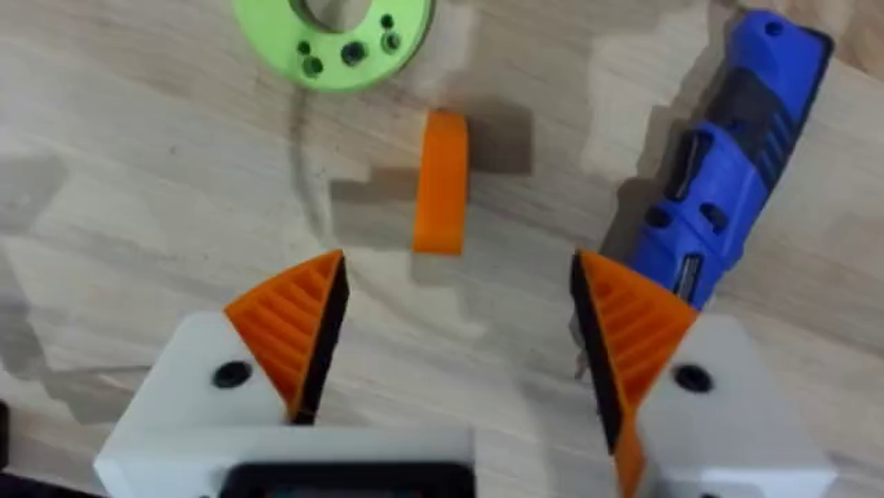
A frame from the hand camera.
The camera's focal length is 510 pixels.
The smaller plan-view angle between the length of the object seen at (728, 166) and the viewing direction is 16°.
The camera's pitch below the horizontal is 65°.
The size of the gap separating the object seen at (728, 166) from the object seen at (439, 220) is 3.9 inches.
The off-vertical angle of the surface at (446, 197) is 44°.
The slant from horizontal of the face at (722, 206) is 9°.
